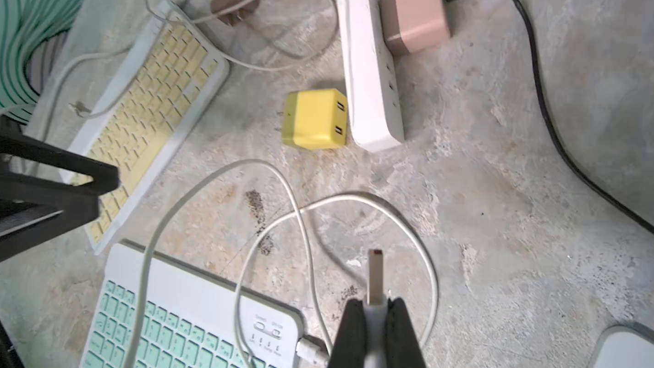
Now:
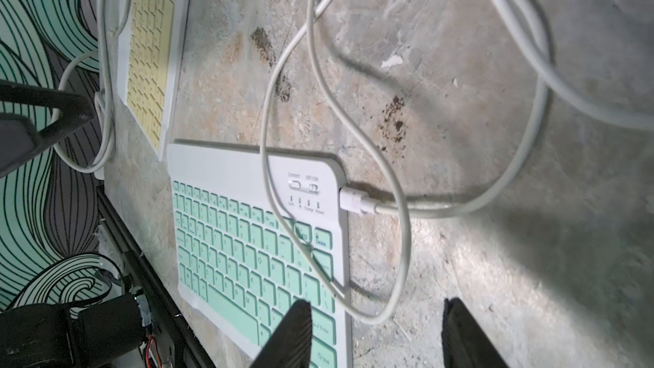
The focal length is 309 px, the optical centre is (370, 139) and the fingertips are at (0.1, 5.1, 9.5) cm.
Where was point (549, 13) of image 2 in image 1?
[439, 275]
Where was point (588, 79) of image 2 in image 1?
[452, 316]
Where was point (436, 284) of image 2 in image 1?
out of view
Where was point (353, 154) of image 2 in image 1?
[313, 314]
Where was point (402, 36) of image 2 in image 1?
[363, 250]
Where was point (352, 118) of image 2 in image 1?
[319, 288]
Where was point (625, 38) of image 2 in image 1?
[469, 302]
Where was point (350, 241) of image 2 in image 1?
out of view
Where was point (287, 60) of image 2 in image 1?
[275, 226]
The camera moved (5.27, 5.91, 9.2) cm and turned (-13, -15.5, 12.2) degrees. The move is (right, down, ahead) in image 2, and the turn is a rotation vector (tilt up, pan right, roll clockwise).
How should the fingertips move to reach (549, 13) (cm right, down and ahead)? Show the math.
In image 1: (439, 275)
Lens distortion: small, but non-square pixels can throw off triangulation
Depth ≈ 10.1 cm
Right of the camera ≈ 5.8 cm
Down from the camera ≈ -3.8 cm
From the fingertips = (right, down, depth) − fingertips = (5.8, -3.8, 10.1) − (0.1, 5.1, 9.5) = (5.7, -8.9, 0.6) cm
Would closing now pinch that exact spot? no
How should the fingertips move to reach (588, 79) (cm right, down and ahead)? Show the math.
In image 1: (452, 316)
Lens distortion: small, but non-square pixels can throw off triangulation
Depth ≈ 9.6 cm
Right of the camera = (x − centre x) × depth / focal length = (588 − 370) × 9.6 / 309 = 6.8 cm
Down from the camera = (y − centre y) × depth / focal length = (79 − 139) × 9.6 / 309 = -1.9 cm
From the fingertips = (right, down, depth) − fingertips = (6.8, -1.9, 9.6) − (0.1, 5.1, 9.5) = (6.7, -7.0, 0.1) cm
Would closing now pinch that exact spot? no
